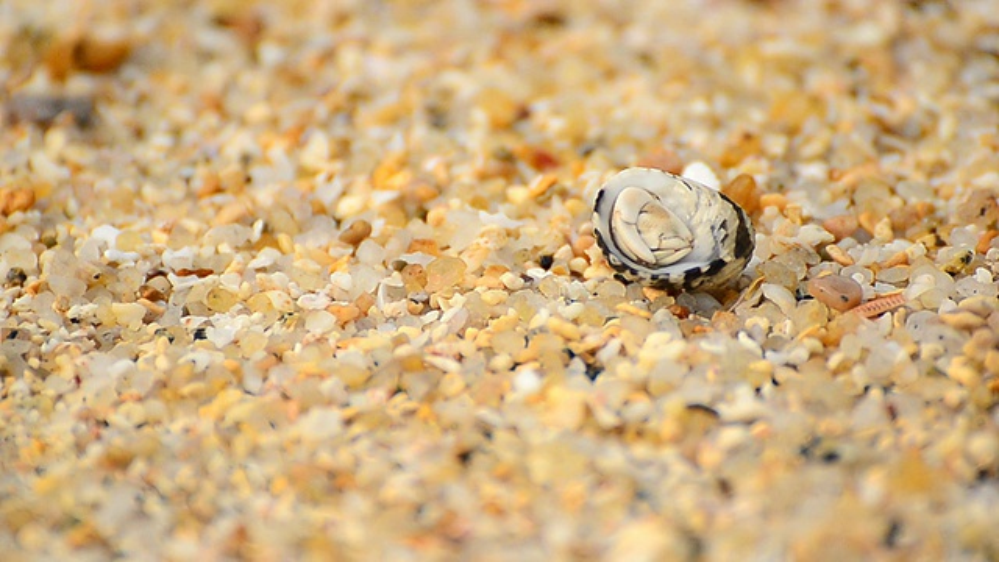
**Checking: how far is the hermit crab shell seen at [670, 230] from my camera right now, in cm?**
15.8 cm

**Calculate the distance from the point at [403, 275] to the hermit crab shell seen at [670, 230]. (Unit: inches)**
1.2 in

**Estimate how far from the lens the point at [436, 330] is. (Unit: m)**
0.157 m

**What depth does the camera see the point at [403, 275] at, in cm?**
16.9 cm

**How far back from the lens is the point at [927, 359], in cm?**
14.8 cm

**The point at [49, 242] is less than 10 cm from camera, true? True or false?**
False

